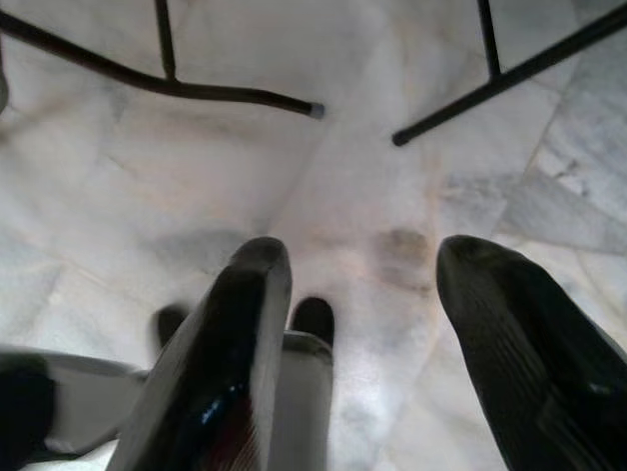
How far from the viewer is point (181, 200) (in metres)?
0.675

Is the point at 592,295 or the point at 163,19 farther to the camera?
the point at 592,295

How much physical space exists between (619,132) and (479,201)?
25.4cm

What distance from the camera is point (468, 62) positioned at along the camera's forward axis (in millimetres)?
669

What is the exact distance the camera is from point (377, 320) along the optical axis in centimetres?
64.0

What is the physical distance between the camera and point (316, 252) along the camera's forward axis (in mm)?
655

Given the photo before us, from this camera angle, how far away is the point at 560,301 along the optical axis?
0.215ft

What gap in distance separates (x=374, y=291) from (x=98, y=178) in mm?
502

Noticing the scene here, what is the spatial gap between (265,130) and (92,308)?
409mm

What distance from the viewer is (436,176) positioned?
655 millimetres

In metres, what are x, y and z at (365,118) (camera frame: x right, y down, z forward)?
(0.087, -0.193, 0.670)

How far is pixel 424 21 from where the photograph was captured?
68.0cm

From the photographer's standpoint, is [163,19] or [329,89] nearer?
[163,19]

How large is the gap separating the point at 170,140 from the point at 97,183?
0.144 meters

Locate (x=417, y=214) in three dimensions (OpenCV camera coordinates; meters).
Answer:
(0.168, -0.033, 0.651)

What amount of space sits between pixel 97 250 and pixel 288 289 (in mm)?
674

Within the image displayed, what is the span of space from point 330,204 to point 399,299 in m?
0.186

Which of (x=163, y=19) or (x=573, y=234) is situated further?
(x=573, y=234)

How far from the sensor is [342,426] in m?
0.631

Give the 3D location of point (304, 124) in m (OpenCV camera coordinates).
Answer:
(-0.016, -0.184, 0.676)

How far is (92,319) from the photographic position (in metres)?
0.668
